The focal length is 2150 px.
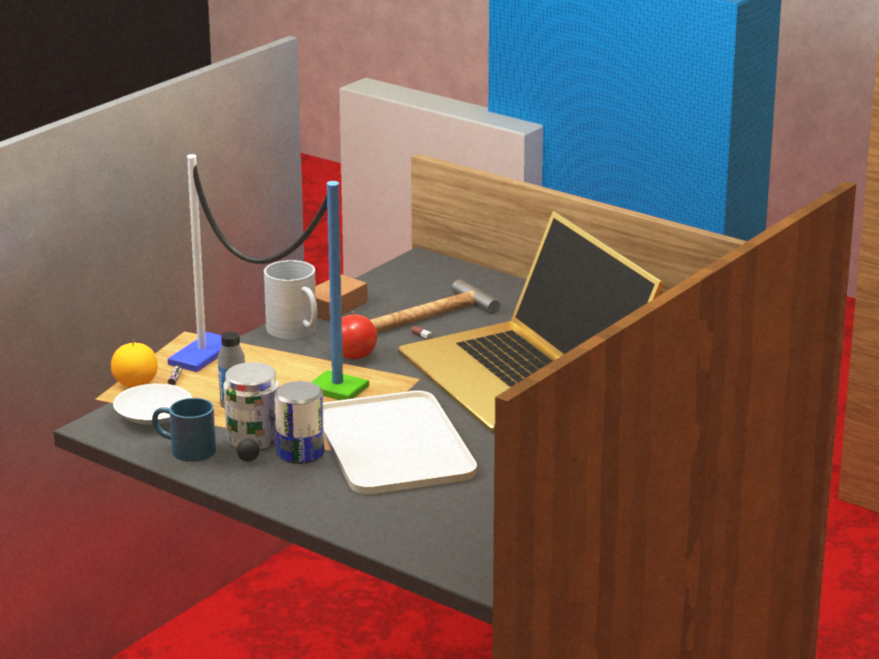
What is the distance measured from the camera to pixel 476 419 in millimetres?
3441

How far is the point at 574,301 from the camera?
3618 mm

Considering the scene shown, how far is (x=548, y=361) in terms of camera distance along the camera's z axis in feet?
11.85

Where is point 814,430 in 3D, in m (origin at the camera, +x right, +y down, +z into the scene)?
(0.628, 0.169, 3.599)

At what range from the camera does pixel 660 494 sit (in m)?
3.20

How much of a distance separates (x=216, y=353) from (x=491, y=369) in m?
0.47

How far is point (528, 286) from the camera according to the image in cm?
373.3

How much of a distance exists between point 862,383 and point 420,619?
42.54 inches

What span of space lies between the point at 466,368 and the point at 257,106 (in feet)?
2.61

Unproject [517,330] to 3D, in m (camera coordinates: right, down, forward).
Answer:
(0.135, 0.002, 3.721)

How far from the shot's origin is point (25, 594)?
3.91 metres

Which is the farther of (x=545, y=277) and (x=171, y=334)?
(x=171, y=334)

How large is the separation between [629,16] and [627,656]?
167.6cm

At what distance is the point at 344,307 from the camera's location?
149.99 inches

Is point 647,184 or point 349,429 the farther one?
point 647,184

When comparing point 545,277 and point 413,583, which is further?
point 545,277

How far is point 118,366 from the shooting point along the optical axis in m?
3.52
